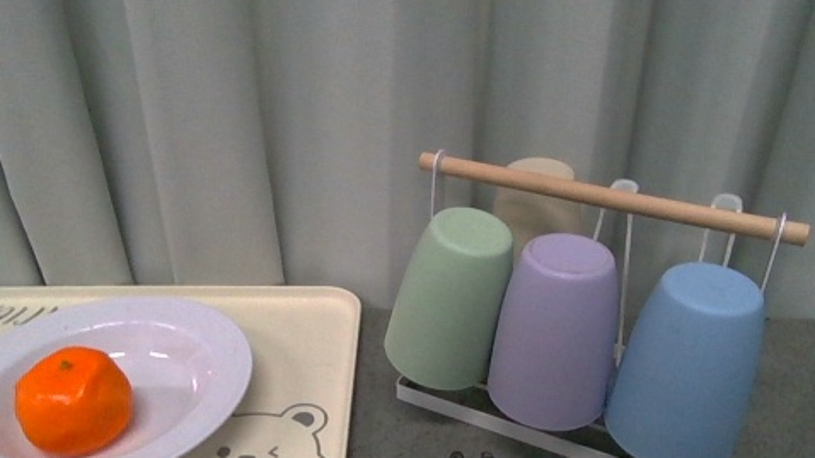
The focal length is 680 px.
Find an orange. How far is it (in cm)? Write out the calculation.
Location: (74, 399)
Opposite edges: (45, 359), (103, 447)
Span in the image = sqrt((103 - 45)^2 + (447 - 359)^2) = 105 px
Physical span: about 7.2 cm
Distance from the camera = focal length * physical span / span in the image = 680 * 7.2 / 105 = 46.6 cm
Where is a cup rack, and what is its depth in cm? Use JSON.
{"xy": [592, 446], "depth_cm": 46.7}
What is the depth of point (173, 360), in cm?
56.5
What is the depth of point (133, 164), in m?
0.593
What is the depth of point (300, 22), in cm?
52.0
